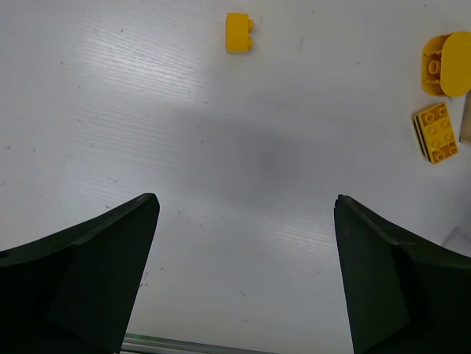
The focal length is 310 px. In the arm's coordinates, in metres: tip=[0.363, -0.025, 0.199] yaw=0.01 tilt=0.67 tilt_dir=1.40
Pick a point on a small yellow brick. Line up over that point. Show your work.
Small yellow brick: pixel (239, 33)
Where the gripper would land: (222, 144)
Offset right in the image ≈ 0.014 m
Offset up in the image ≈ 0.105 m
Image right, in the arm's axes = (cos(yaw), sin(yaw)) = (cos(0.01), sin(0.01)) = (1.000, 0.010)
Image up, in the arm's axes = (-sin(yaw), cos(yaw)) = (-0.010, 1.000)
Move = offset right · image right + offset up · image up = 0.014 · (1.000, 0.010) + 0.105 · (-0.010, 1.000) = (0.013, 0.105) m
Goal = tip + move = (0.363, -0.025) + (0.013, 0.105) = (0.376, 0.080) m
Distance to move = √(0.013² + 0.105²) = 0.106 m
Lined up already (within 0.02 m)? 0.106 ≥ 0.02, so no
